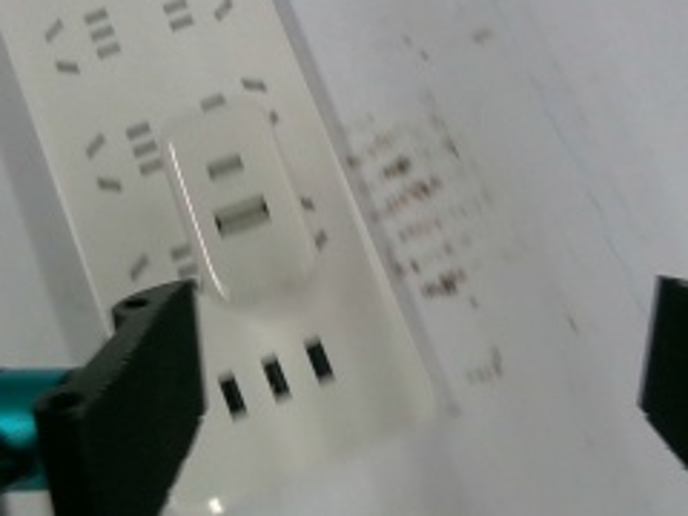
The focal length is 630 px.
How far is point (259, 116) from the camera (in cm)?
19.9
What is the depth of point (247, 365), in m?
0.19
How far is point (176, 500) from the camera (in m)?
0.18
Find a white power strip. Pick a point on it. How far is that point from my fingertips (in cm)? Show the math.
Where the fingertips would meet: at (406, 316), depth ≈ 11.2 cm
White power strip: at (204, 193), depth ≈ 19.5 cm
Forward = object depth - fingertip depth = 19.5 - 11.2 = 8.3 cm
Right of the fingertips ≈ -5.6 cm
Down from the fingertips ≈ -3.4 cm
Total distance = √(forward² + right² + down²) = √(8.3² + (-5.6)² + (-3.4)²) = 10.6 cm
